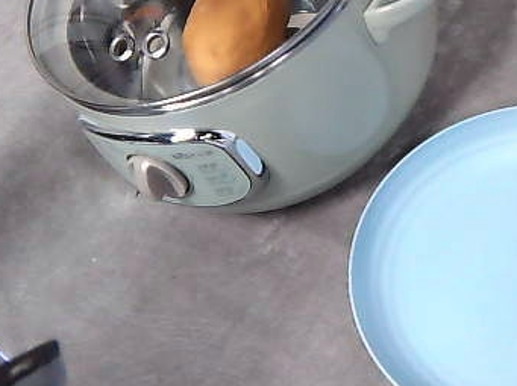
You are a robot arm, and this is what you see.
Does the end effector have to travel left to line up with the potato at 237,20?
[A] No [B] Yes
[B]
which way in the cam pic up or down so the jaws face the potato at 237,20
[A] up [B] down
[A]
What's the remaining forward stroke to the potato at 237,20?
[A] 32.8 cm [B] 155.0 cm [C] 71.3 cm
[A]
